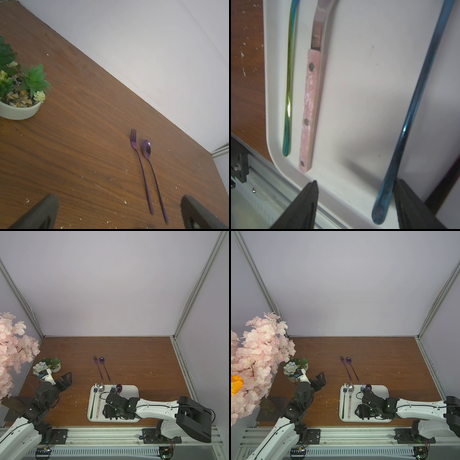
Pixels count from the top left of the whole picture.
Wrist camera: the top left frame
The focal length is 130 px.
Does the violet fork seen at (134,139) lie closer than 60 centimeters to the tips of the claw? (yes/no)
Yes.

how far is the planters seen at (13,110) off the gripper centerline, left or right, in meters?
Around 0.178 meters left.

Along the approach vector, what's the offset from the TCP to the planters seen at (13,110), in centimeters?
14.2 centimeters or so.

